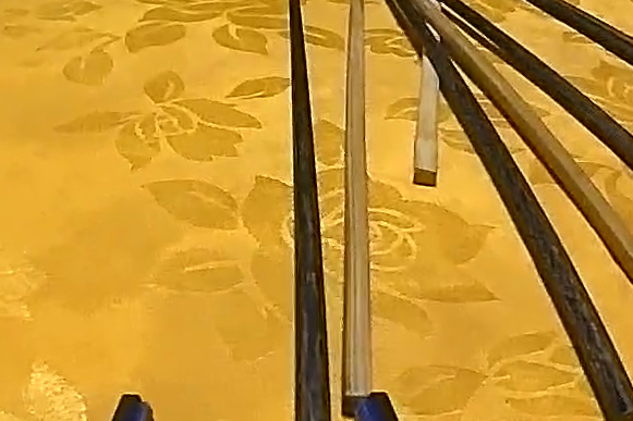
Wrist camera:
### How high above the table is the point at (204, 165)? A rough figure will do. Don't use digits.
zero millimetres

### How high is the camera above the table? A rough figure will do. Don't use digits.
one hundred seventeen millimetres

